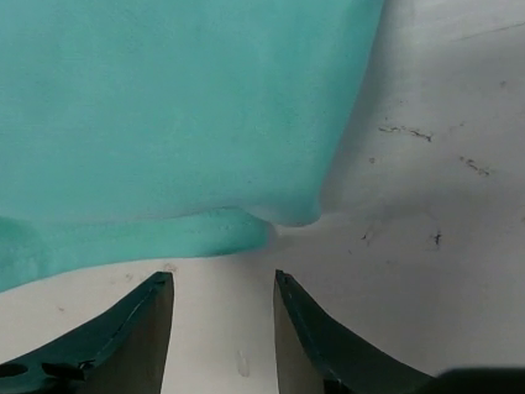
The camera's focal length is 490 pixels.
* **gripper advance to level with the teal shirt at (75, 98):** 5.6 centimeters
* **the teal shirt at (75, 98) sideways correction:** Left: 5.0 centimeters
